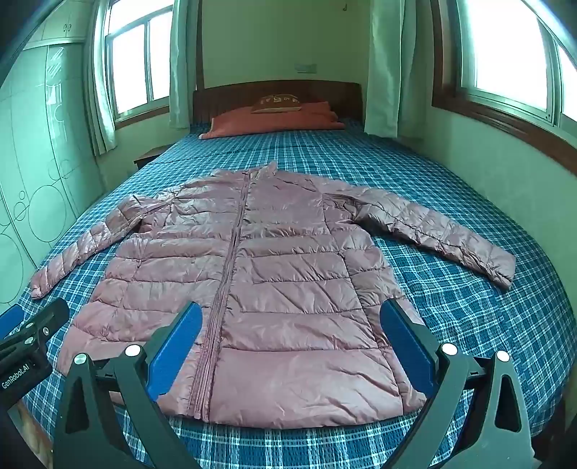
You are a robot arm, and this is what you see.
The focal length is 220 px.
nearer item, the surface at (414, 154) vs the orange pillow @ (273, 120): the surface at (414, 154)
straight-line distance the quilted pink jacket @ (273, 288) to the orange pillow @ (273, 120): 1346 millimeters
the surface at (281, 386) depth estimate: 186 millimeters
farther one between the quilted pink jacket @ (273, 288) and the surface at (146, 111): the surface at (146, 111)
